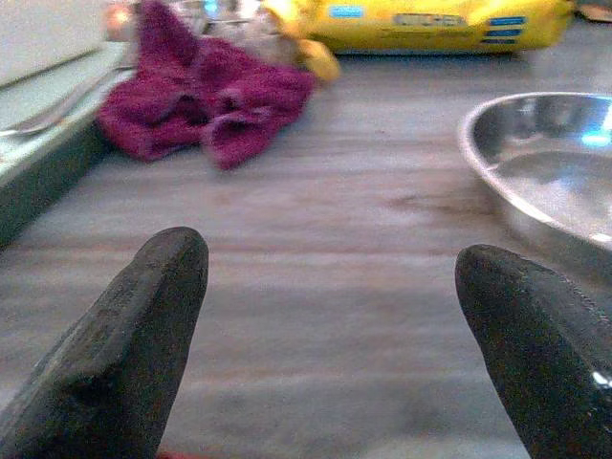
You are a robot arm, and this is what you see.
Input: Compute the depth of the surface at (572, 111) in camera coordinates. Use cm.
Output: ~20.6 cm.
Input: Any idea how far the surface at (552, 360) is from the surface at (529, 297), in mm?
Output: ~12 mm.
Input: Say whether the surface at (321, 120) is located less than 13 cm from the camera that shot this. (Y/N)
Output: N.
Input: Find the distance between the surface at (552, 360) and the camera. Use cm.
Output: ~6.3 cm.
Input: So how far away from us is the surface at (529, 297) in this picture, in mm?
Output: ~72 mm.
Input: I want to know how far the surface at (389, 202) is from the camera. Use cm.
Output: ~18.8 cm.
